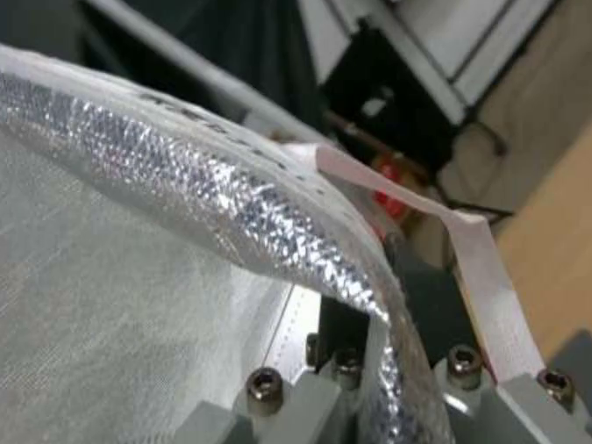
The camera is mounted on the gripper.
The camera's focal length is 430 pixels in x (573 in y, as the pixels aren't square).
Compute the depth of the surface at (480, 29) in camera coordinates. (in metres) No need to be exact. Somewhere near 2.5 meters.
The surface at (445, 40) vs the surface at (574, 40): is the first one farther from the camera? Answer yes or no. Yes
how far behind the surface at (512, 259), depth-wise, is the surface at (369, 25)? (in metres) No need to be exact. Something like 1.8 meters.
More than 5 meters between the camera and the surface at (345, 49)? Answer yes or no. No
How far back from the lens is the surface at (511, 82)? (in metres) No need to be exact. The surface at (511, 82) sits about 2.5 meters away.
